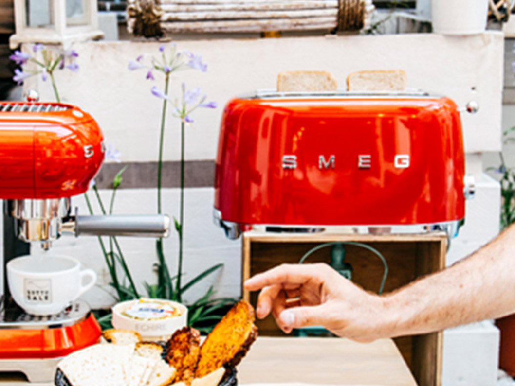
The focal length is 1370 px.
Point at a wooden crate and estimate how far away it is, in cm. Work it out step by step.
Location: (367, 276)
Endpoints: (249, 231), (442, 336)
Span in pixels = √((442 − 249)² + (336 − 231)²) = 220 px
Real span ≈ 40.6 cm
Depth = focal length × real span / span in pixels = 1370 × 40.6 / 220 = 252.8 cm
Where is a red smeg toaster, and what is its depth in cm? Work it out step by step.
Location: (340, 160)
Endpoints: (216, 162), (463, 159)
Span in pixels = √((463 − 216)² + (162 − 159)²) = 247 px
Real span ≈ 37.6 cm
Depth = focal length × real span / span in pixels = 1370 × 37.6 / 247 = 208.6 cm
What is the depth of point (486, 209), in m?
2.588
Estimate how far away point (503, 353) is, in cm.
267.3
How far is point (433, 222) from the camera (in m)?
2.111
